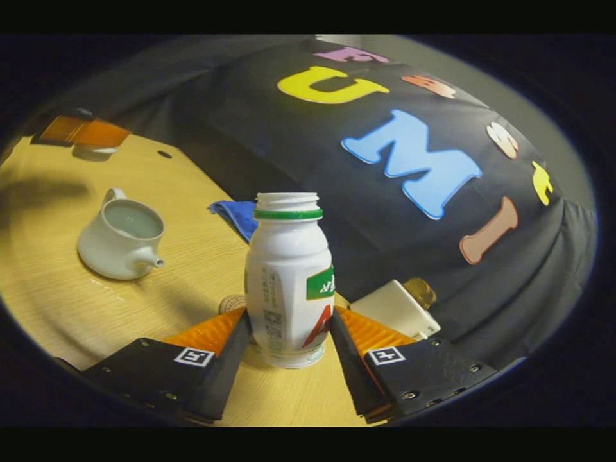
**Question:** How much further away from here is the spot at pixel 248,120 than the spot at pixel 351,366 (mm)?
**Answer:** 515 millimetres.

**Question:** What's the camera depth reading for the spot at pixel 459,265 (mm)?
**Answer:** 462 millimetres.

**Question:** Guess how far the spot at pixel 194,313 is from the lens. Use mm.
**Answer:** 163 millimetres.

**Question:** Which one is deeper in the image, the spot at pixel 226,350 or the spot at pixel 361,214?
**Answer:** The spot at pixel 361,214.

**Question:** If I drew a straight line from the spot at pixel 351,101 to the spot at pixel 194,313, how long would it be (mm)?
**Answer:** 666 millimetres.

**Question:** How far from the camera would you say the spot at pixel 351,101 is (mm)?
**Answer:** 500 millimetres.

